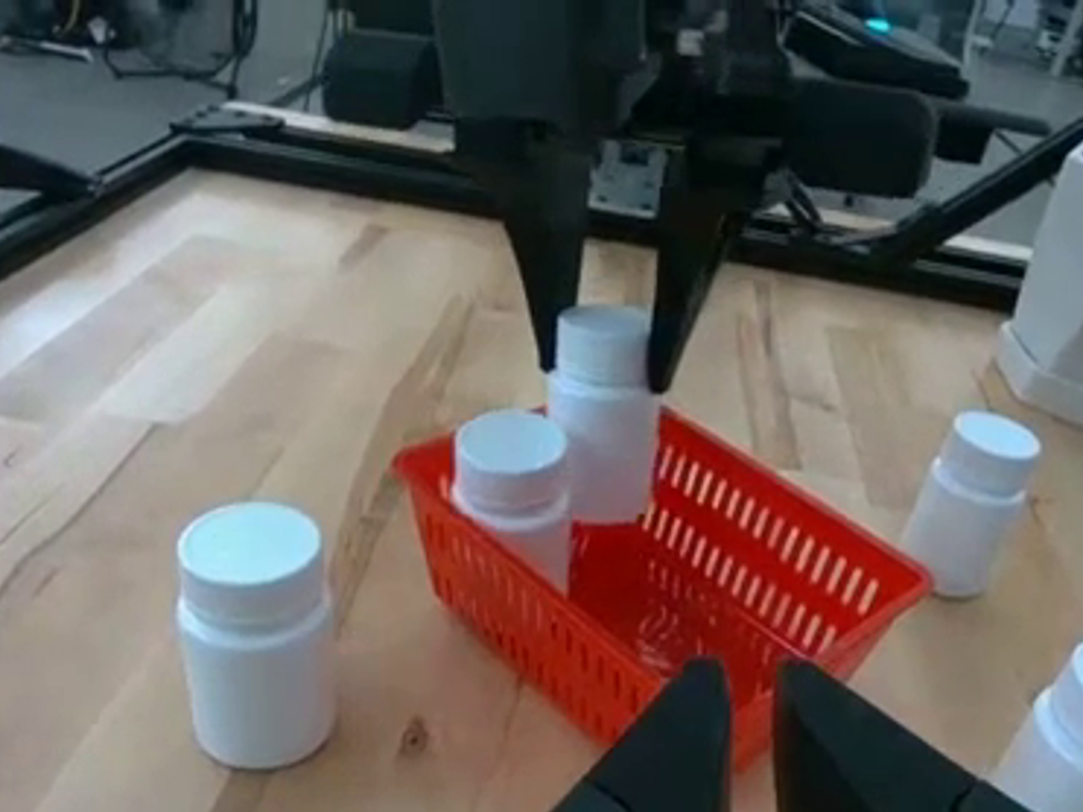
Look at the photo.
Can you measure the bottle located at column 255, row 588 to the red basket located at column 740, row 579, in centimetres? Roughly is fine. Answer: From the bottle located at column 255, row 588 to the red basket located at column 740, row 579 it is 18 centimetres.
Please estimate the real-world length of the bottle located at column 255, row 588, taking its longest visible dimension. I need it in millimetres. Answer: Physically, the bottle located at column 255, row 588 is about 77 millimetres in length.
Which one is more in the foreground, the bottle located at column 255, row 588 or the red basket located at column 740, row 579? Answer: Weighing the bottle located at column 255, row 588 against the red basket located at column 740, row 579 for camera distance, the nearer is the bottle.
